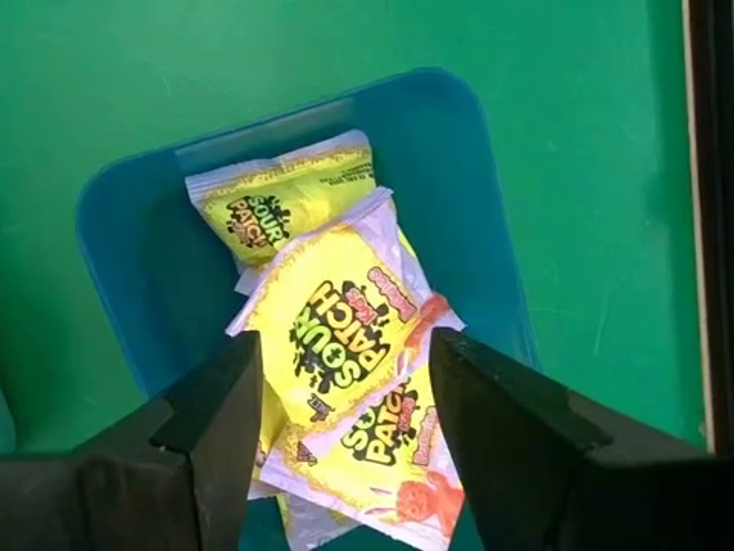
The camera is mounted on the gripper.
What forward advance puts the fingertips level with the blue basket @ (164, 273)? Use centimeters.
9.7 centimeters
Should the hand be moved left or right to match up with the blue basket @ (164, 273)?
Left
